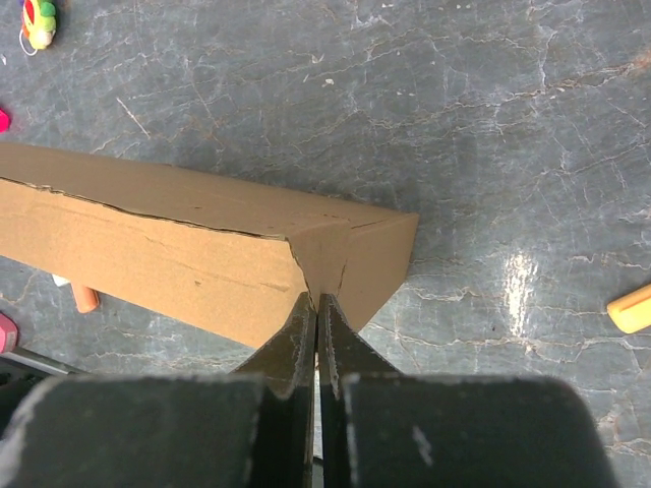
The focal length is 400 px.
What depth would a depth sensor at the camera report for the table at (519,280)? (Unit: centimetres)
30.8
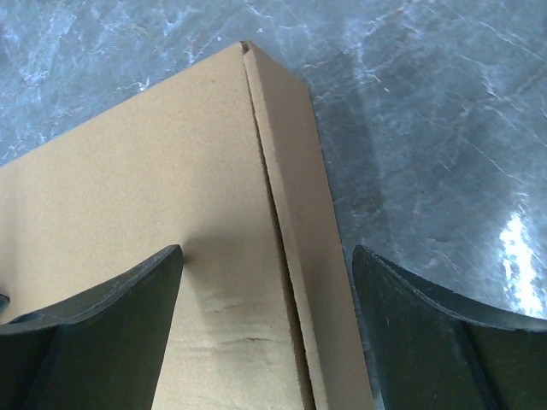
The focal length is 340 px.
What depth would a depth sensor at the camera report for the box at (154,196)? (Unit: centimetres)
15.8
